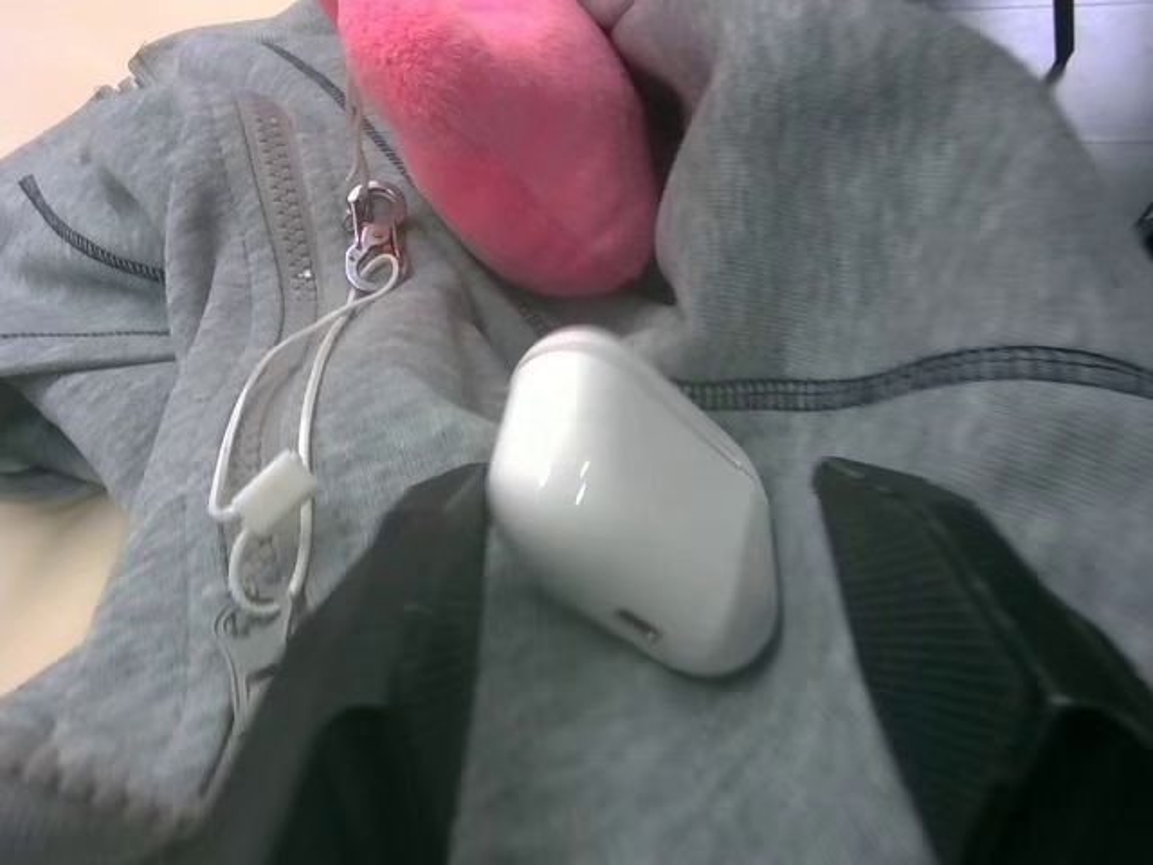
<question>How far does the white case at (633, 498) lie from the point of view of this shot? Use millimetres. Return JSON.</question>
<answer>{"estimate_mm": 94}</answer>
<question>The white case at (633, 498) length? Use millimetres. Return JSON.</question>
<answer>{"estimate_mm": 51}</answer>
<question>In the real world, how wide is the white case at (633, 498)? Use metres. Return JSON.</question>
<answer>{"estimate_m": 0.035}</answer>
